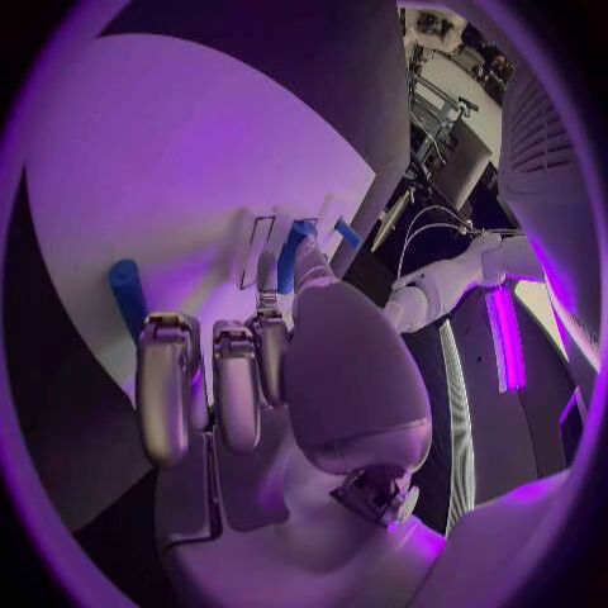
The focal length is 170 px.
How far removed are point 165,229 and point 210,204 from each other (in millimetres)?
28

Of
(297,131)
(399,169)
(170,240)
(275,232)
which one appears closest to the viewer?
(170,240)

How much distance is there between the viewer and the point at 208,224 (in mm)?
89

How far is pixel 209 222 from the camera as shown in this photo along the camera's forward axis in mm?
89

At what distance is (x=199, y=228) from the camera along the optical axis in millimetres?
85

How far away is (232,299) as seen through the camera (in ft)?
0.509

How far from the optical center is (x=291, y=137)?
9.4 centimetres

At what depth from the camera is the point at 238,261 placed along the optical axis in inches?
5.15

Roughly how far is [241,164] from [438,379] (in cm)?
290.5

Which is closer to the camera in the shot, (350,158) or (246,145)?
(246,145)

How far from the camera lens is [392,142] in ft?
0.769

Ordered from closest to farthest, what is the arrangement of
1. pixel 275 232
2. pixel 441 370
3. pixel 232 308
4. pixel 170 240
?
pixel 170 240, pixel 275 232, pixel 232 308, pixel 441 370

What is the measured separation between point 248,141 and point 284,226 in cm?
5.9

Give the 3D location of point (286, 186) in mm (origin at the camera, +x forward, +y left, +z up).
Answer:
(123, 10, 74)

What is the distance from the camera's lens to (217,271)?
117mm

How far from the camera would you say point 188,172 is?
0.061 meters

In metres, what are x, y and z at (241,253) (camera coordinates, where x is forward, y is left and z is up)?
(0.125, 0.045, 0.031)

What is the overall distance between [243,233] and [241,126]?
58mm

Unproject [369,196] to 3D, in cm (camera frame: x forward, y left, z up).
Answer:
(32.8, -15.3, 18.8)

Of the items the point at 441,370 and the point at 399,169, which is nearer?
the point at 399,169

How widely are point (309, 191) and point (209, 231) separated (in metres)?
0.100

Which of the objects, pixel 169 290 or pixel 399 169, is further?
pixel 399 169

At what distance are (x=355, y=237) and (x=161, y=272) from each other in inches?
9.03
